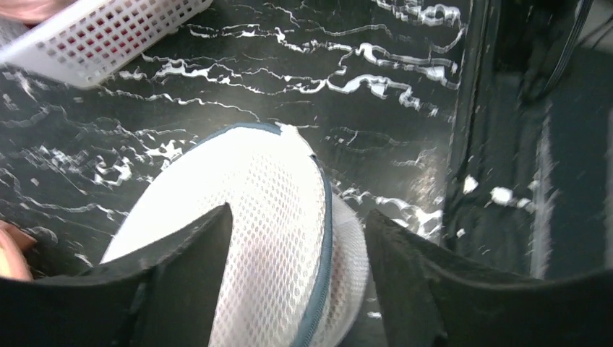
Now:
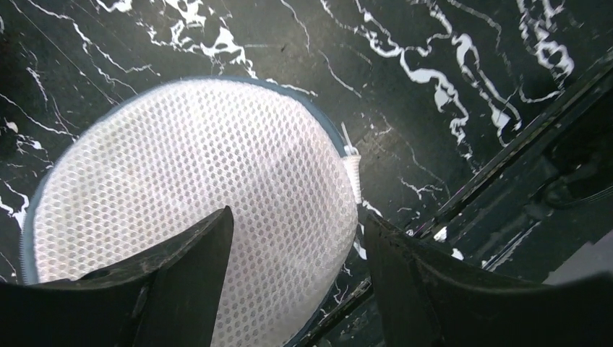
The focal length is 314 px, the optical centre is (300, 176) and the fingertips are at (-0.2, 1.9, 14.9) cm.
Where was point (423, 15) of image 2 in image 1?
[325, 52]
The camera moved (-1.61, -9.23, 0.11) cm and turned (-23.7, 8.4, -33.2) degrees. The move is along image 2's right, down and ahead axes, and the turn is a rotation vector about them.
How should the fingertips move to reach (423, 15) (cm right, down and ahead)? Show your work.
Same point in image 1: (325, 52)
Lens distortion: small
Corrected for the turn = (325, 52) rotated by (23.7, -8.4, 33.2) degrees = (406, -92)
Shift in y = -92 - 15 = -107 px
Pixels from centre = -92 - 176 = -268 px
Depth = (focal length * move down - pixels from centre * move ahead) / shift = (314 * (-9.23) - (-268) * 0.11) / (-107) = (-2898.22 - (-29.48)) / (-107) = -2868.74 / (-107) = 26.8 cm
Right of the camera: about 10.7 cm
Down from the camera: about -13.9 cm
From the fingertips = (right, down, depth) - fingertips = (10.7, -13.9, 26.8) - (-0.2, 1.9, 14.9) = (10.9, -15.8, 11.9) cm
Between the fingers? no
